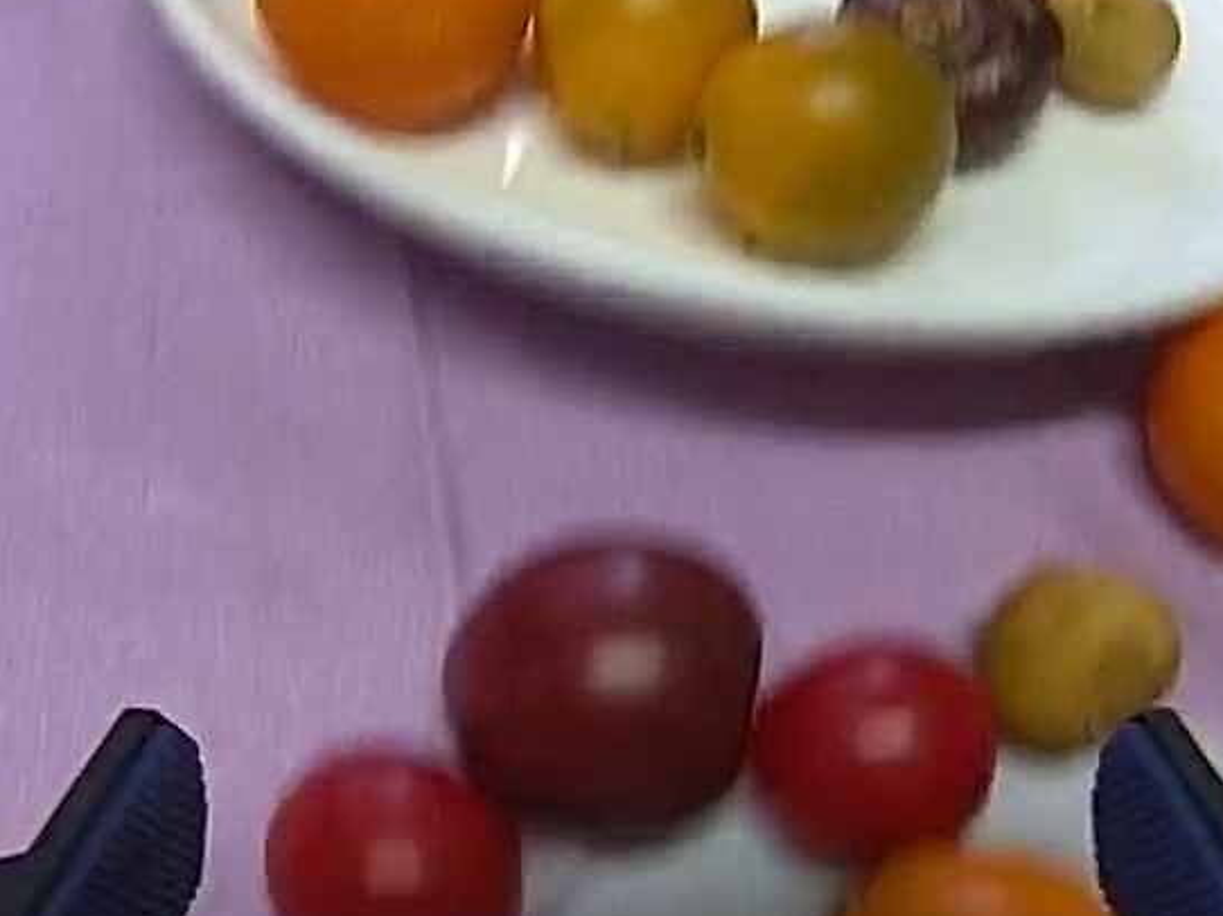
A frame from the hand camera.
**Question:** If the red cherry tomato @ (872, 747) got shoved toward the dark brown fruit @ (596, 687), would it move to the right from the camera's view?
**Answer:** no

**Question:** Would moving the gripper leftward in the image take it from the red cherry tomato @ (872, 747) toward the dark brown fruit @ (596, 687)?
**Answer:** yes

